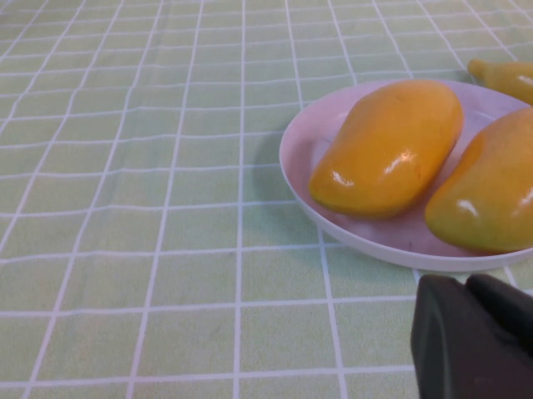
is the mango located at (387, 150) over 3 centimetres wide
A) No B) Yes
B) Yes
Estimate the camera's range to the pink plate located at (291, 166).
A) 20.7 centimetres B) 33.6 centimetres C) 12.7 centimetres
B) 33.6 centimetres
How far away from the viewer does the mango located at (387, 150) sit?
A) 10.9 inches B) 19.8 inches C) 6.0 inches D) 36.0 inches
A) 10.9 inches
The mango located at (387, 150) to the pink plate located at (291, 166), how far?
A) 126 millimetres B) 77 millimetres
B) 77 millimetres
